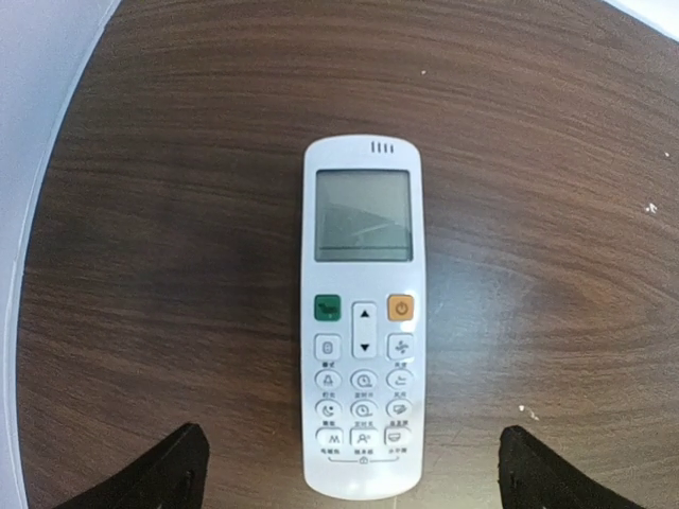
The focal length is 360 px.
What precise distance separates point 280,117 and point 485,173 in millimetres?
102

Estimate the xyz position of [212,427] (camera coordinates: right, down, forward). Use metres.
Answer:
(-0.062, 0.074, 0.144)

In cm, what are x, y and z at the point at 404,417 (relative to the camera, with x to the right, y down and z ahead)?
(2.1, 5.6, 12.4)

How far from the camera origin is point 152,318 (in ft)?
0.488

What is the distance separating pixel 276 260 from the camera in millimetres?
152

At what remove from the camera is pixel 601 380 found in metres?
0.147

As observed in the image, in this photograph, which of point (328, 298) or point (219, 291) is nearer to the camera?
point (328, 298)

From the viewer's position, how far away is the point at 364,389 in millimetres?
124

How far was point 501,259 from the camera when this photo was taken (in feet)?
0.504

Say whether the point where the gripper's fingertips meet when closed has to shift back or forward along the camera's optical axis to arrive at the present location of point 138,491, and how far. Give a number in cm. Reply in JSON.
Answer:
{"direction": "back", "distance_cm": 3.5}

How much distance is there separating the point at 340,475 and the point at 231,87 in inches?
7.34

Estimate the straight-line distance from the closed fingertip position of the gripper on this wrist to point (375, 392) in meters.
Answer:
0.033

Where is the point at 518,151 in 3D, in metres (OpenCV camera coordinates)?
(0.085, -0.057, 0.160)

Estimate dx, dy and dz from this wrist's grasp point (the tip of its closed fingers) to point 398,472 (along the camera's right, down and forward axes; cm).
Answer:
(1.8, 2.7, 2.9)

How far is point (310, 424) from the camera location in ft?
0.407

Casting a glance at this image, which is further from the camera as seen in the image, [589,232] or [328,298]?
[589,232]

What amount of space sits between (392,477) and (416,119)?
15.9cm

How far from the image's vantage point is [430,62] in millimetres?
165

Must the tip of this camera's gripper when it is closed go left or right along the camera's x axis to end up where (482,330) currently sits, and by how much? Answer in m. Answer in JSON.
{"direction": "right", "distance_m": 0.058}

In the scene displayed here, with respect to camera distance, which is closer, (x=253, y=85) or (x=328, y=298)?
(x=328, y=298)

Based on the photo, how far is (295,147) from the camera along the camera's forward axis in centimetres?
15.9

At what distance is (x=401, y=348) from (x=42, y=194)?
21.5cm

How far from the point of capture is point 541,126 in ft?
0.531

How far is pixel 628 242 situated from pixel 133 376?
0.876ft

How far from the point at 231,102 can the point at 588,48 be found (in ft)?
0.745
